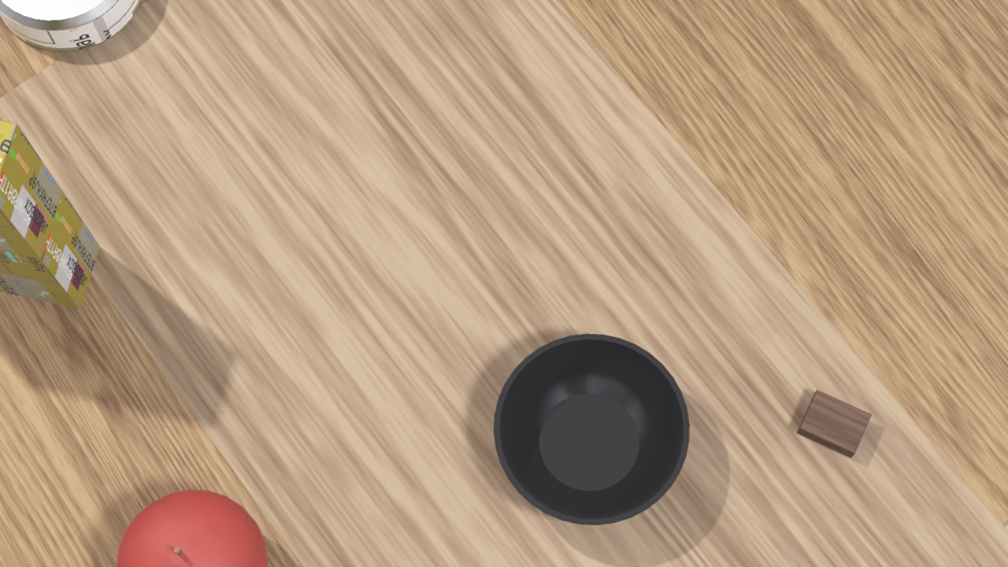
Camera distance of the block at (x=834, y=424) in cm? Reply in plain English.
From the look of it, the block at (x=834, y=424) is 91.7 cm from the camera.
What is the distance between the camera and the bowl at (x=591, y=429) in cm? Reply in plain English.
The bowl at (x=591, y=429) appears at a camera distance of 92.5 cm.
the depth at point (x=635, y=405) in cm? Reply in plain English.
Point (x=635, y=405) sits 92.6 cm from the camera.
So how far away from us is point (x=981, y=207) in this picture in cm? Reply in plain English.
Point (x=981, y=207) sits 96.6 cm from the camera.
